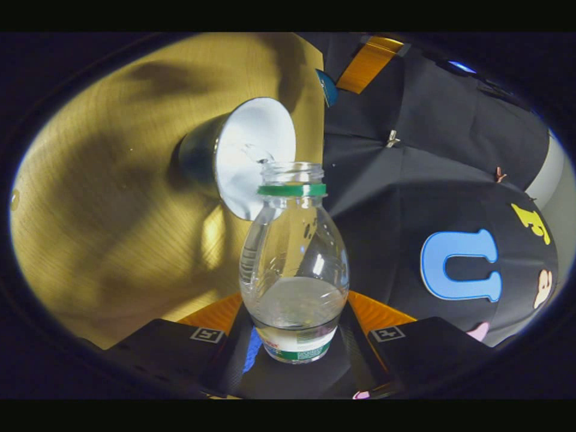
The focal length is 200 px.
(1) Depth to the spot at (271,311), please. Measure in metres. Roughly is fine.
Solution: 0.09m.
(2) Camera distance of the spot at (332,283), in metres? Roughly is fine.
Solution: 0.10m.
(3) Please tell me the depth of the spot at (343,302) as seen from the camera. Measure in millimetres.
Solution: 103mm.
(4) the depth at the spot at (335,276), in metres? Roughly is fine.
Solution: 0.10m.
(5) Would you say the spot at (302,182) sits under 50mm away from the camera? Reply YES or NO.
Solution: NO.
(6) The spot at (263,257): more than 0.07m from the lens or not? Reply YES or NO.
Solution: YES.
